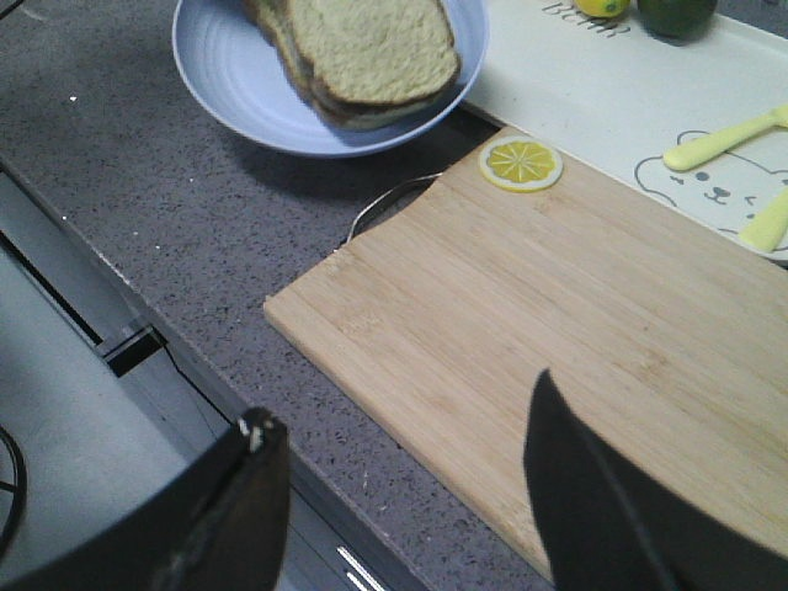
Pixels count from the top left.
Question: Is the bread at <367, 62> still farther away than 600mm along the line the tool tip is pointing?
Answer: no

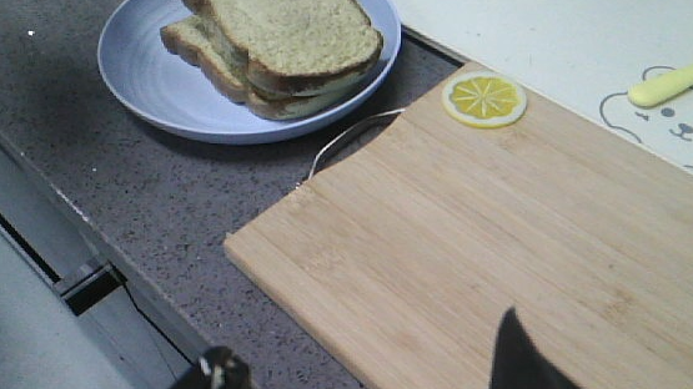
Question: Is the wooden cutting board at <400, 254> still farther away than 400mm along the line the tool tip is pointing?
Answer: no

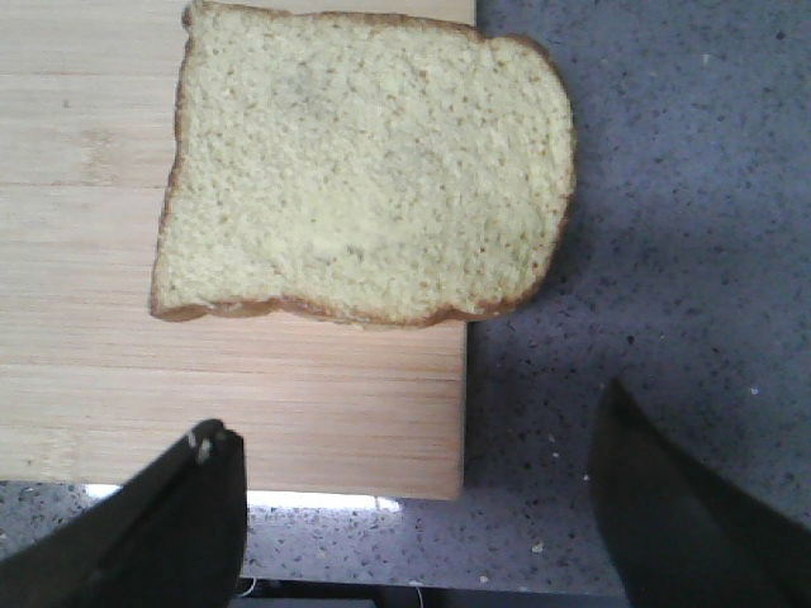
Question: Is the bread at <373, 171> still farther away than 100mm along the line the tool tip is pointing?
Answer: yes

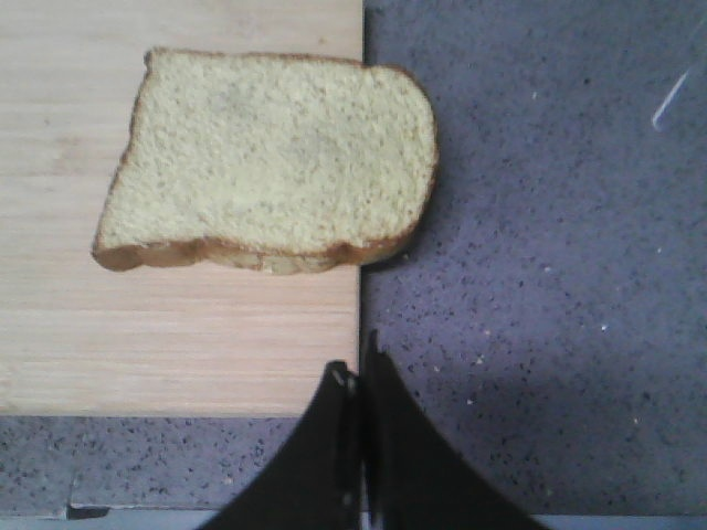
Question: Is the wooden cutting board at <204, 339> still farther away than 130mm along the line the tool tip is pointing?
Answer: no

